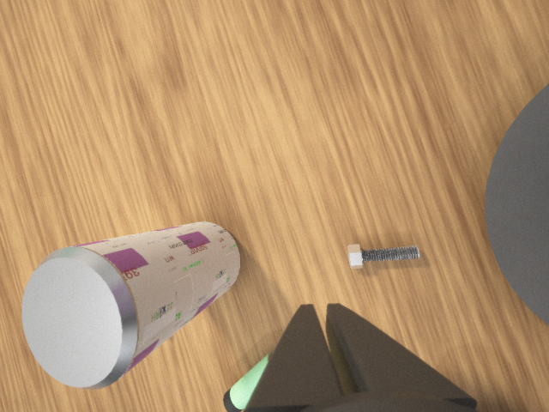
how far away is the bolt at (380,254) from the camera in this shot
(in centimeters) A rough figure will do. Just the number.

18

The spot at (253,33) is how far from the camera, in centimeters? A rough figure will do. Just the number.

21

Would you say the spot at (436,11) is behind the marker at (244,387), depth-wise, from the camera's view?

no

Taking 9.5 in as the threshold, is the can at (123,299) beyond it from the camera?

no

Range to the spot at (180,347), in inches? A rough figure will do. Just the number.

10

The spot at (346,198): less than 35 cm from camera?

yes

